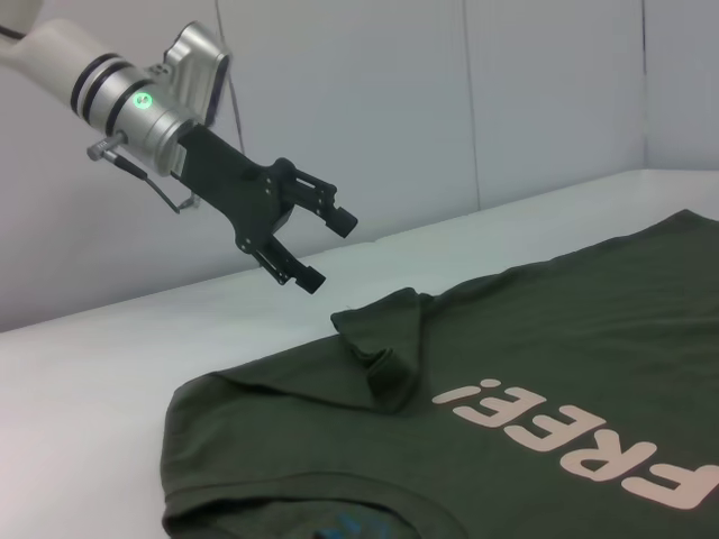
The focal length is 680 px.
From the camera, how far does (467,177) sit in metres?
1.099

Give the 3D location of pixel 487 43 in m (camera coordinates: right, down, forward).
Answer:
(0.189, -0.358, 1.072)

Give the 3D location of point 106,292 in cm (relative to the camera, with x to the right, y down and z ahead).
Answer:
(-32.0, 2.5, 84.3)

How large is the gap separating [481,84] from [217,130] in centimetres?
43.8

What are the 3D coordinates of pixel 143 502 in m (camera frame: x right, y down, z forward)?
(-0.124, 0.129, 0.383)

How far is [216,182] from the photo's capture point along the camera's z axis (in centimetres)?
56.2

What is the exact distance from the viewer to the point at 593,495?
324 mm

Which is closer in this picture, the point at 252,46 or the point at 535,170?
the point at 252,46

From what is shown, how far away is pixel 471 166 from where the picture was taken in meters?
1.098

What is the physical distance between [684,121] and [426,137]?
19.19 inches

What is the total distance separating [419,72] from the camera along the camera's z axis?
101.9cm

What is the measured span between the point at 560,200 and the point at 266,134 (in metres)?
0.486

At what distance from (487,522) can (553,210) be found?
30.47 inches

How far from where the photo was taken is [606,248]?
0.757 meters

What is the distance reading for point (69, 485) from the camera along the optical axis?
41.2cm

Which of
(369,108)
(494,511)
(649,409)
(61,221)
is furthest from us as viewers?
(369,108)

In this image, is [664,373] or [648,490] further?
[664,373]

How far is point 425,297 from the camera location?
0.622 m

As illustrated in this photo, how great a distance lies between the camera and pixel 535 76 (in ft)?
3.713

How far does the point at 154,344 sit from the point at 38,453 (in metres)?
0.201

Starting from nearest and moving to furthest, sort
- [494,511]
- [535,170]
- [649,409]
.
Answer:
[494,511], [649,409], [535,170]

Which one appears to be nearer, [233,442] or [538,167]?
[233,442]

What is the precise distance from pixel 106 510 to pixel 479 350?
277 millimetres
